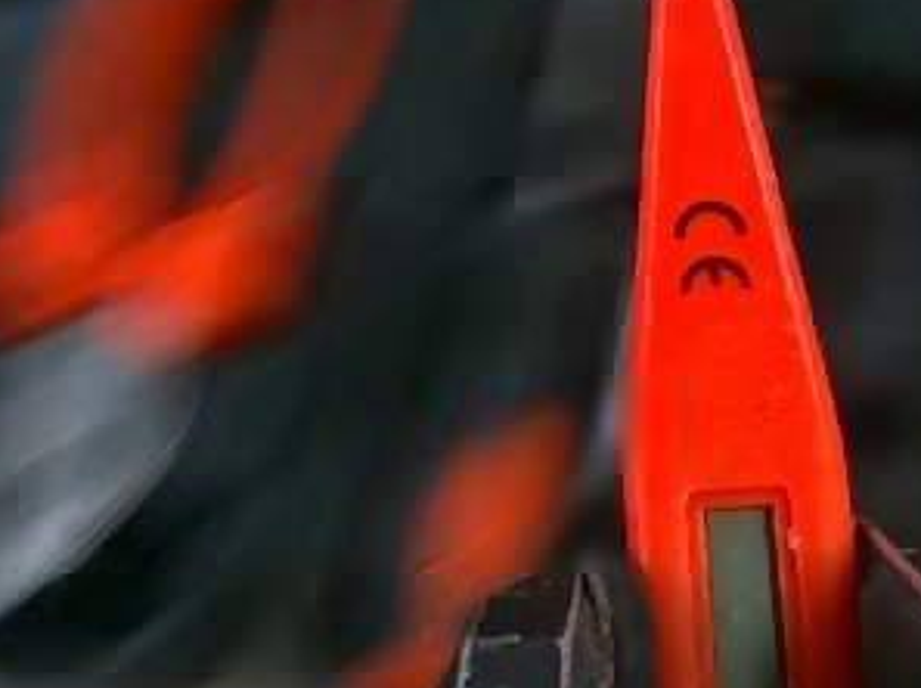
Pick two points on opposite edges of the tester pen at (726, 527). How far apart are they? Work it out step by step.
Physical size ≈ 1.7 cm
Edges: (632, 535), (855, 518)
Apparent size = √((855 - 632)² + (535 - 518)²) = 224 px
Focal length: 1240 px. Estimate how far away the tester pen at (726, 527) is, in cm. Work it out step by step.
Depth = focal length × physical size / apparent size = 1240 × 1.7 / 224 = 9.4 cm
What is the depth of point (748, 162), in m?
0.102
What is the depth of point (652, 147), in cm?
10.3
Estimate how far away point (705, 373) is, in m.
0.096
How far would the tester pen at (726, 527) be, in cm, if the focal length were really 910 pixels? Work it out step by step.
Depth = focal length × physical size / apparent size = 910 × 1.7 / 224 = 6.9 cm
